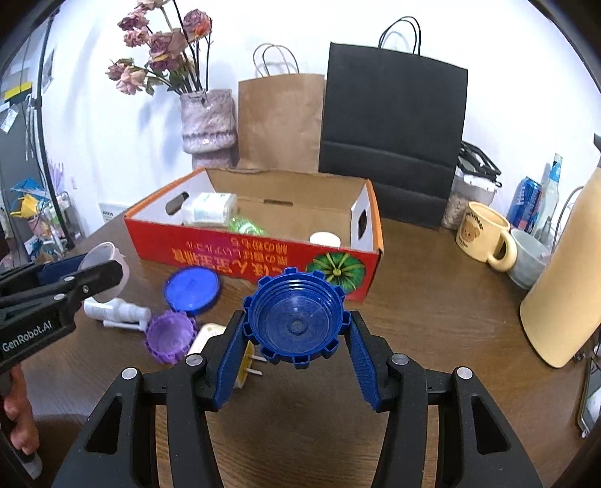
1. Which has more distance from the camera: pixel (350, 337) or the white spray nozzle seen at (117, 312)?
the white spray nozzle seen at (117, 312)
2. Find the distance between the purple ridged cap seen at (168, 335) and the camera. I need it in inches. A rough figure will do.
7 inches
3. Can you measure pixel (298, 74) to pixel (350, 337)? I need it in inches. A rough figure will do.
19 inches
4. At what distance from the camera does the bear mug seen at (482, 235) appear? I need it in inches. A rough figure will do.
11 inches
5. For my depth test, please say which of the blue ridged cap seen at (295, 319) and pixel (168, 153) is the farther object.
pixel (168, 153)
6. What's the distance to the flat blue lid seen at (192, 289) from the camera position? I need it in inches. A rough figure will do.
9 inches
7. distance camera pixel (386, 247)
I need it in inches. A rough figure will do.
13 inches
